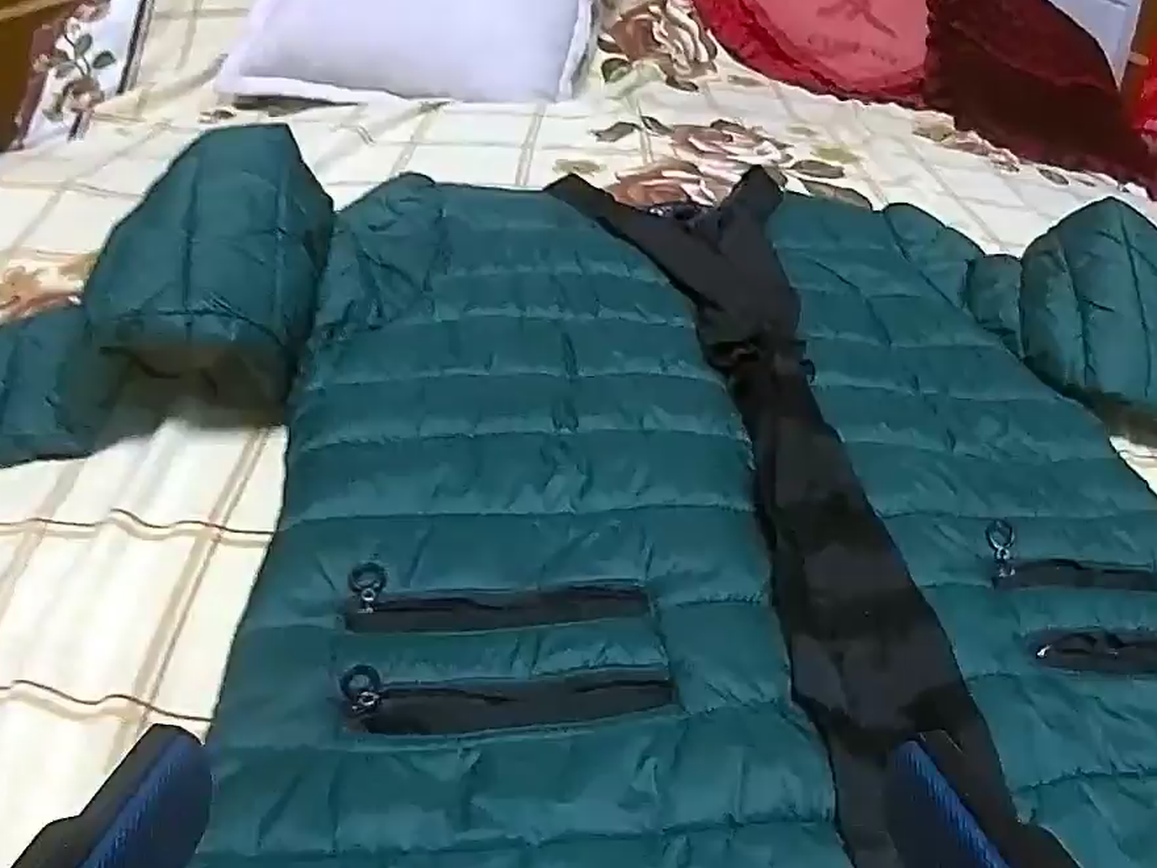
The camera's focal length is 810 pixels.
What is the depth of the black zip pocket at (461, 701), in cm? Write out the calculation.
True size ≈ 10.4 cm
Edge pixels: (344, 700), (669, 704)
Apparent size = √((669 − 344)² + (704 − 700)²) = 325 px
Depth = focal length × true size ÷ apparent size = 810 × 10.4 ÷ 325 = 25.9 cm
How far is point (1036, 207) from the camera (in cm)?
68.3
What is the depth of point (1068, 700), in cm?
25.0
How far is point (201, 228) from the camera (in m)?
0.346
